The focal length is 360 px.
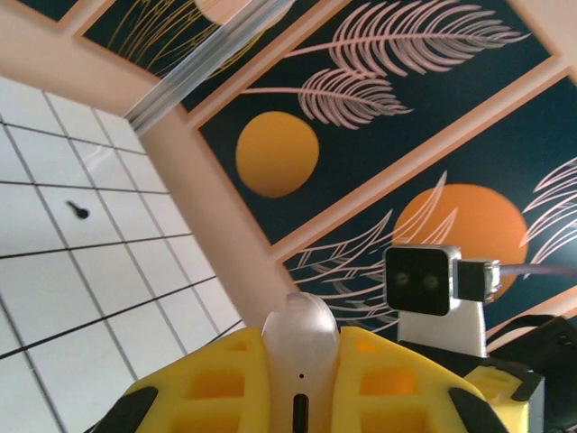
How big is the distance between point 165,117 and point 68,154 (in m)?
0.296

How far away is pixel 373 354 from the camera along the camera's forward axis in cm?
7.7

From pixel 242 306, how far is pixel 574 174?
2.182ft

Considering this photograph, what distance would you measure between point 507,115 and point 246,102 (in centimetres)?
49.8

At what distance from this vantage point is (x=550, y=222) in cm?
61.3

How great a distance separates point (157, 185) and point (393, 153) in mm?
472

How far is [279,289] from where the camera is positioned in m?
0.751

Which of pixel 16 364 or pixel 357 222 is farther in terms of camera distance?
pixel 357 222

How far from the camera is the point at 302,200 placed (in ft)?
2.408

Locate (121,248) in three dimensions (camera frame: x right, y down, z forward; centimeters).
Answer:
(-24.9, 4.5, 53.3)

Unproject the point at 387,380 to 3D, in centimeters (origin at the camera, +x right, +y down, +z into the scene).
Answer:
(2.1, 3.3, 7.3)

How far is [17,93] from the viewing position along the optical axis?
0.532 meters

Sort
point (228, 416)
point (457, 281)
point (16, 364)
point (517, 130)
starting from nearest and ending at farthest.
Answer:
point (228, 416) → point (457, 281) → point (16, 364) → point (517, 130)

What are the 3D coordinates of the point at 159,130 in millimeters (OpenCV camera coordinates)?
(-292, -202, 814)

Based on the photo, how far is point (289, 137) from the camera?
736 mm

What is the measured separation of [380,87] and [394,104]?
0.044m

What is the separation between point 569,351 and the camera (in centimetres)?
22.8

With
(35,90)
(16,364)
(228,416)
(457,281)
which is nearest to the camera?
(228,416)

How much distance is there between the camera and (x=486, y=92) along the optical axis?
0.635 meters

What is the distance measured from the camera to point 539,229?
617mm

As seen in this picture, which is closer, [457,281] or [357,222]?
[457,281]

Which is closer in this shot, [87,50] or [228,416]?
[228,416]

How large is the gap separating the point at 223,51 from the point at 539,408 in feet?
2.548
